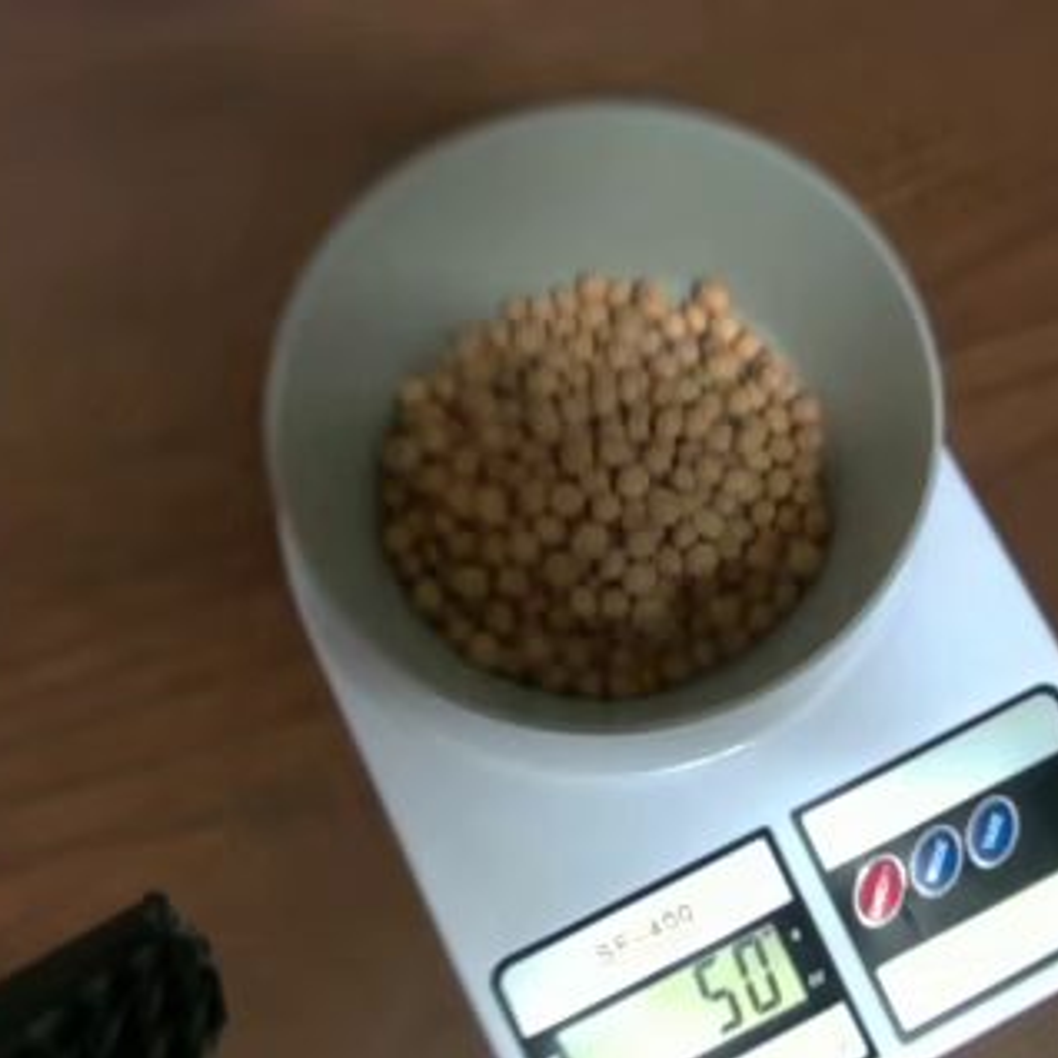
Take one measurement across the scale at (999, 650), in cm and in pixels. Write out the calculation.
True size ≈ 15.1 cm
Opposite edges: (425, 903), (1035, 612)
Size in the image = √((1035 - 425)² + (903 - 612)²) = 676 px
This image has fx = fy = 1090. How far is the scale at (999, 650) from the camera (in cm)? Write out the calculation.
Distance = focal length × true size / size in the image = 1090 × 15.1 / 676 = 24.3 cm
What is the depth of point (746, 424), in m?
0.232
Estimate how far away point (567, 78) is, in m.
0.303
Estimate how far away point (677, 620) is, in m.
0.219
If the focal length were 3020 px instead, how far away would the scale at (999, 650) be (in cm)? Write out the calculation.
Distance = focal length × true size / size in the image = 3020 × 15.1 / 676 = 67.5 cm
